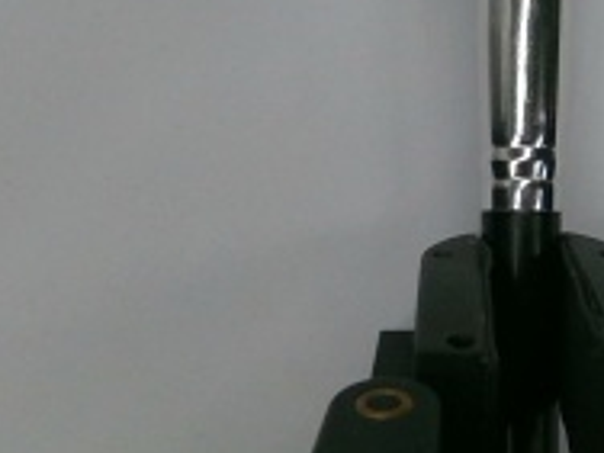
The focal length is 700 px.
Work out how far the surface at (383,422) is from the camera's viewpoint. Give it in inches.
2.5 inches.
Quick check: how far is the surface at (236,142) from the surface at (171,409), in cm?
4.8 centimeters.
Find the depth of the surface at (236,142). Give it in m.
0.128 meters.
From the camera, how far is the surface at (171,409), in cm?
12.6 centimeters.
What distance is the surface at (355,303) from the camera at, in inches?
4.8 inches.
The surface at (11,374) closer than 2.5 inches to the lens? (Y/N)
N.
